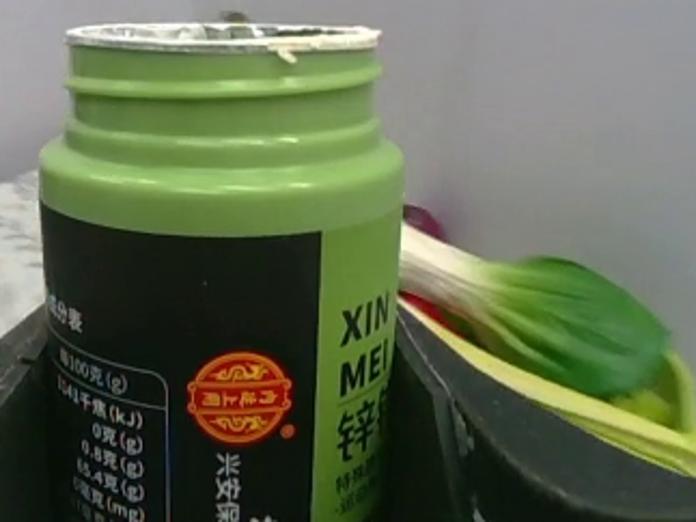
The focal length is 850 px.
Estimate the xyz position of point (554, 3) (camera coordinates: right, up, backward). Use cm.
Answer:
(15.8, 19.9, -66.8)

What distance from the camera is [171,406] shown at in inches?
3.87

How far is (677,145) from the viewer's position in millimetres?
644

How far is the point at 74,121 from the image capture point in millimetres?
96

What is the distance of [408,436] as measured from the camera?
11.7cm

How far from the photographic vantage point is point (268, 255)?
94mm

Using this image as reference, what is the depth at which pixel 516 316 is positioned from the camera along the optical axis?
0.655 m

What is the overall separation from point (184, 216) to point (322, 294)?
0.062ft

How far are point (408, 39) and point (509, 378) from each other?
34.8 centimetres

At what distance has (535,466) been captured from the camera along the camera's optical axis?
82 millimetres

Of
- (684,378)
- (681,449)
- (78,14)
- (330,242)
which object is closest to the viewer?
(330,242)

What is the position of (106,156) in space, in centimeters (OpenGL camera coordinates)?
(-2.7, 1.2, -9.3)

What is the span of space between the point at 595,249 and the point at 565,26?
0.613 ft

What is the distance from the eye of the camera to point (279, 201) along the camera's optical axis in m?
0.092

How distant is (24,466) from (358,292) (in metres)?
0.048

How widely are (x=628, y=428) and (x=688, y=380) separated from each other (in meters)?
0.086

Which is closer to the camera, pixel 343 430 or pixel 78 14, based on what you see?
pixel 343 430

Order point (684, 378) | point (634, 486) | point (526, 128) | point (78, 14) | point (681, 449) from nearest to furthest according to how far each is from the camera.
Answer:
point (634, 486) → point (681, 449) → point (684, 378) → point (526, 128) → point (78, 14)

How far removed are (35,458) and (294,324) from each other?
0.138 ft

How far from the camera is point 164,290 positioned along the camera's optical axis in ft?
0.307

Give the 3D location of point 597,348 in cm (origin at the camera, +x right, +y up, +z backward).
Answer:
(17.6, -6.1, -63.9)

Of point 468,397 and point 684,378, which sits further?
point 684,378

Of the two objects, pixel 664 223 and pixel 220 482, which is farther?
pixel 664 223
